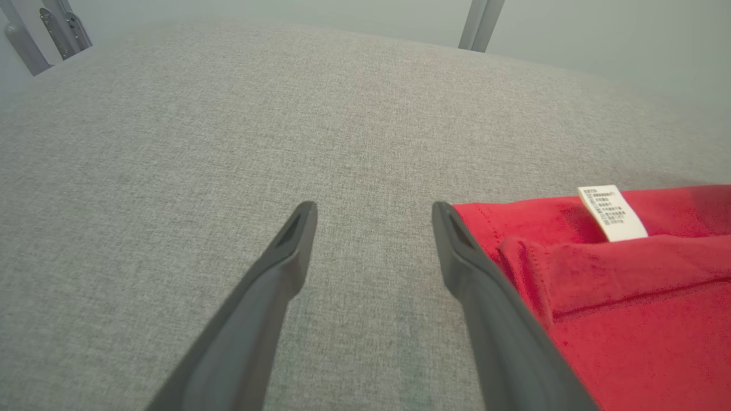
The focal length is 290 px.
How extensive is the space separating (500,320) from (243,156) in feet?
0.567

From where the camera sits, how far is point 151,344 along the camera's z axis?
0.398 feet

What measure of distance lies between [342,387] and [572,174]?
0.670 feet

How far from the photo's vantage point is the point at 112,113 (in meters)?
0.204

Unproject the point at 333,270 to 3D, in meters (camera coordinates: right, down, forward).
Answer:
(-0.016, 0.032, 0.147)

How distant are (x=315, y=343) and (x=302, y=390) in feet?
0.060

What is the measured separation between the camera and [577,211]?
0.154 metres

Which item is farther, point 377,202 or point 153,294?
point 377,202

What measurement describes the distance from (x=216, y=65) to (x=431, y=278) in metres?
0.266

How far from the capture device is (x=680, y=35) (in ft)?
1.912

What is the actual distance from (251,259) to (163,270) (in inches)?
1.64

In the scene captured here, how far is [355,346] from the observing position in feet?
0.424

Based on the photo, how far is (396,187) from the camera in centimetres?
18.1

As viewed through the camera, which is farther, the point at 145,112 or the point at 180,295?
the point at 145,112

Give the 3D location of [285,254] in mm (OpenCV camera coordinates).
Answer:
(-22, 13, 79)

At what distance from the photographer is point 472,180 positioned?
0.190m

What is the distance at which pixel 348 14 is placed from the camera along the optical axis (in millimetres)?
626

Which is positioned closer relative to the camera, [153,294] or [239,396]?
[239,396]

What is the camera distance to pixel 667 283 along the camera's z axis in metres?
0.139

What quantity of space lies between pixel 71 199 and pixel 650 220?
33.6 cm

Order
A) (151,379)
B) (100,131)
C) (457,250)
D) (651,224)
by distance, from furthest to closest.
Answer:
1. (100,131)
2. (651,224)
3. (151,379)
4. (457,250)

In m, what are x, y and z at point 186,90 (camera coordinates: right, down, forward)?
(-0.147, -0.095, 0.229)

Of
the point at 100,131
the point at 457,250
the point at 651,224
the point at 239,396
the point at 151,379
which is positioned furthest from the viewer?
the point at 100,131
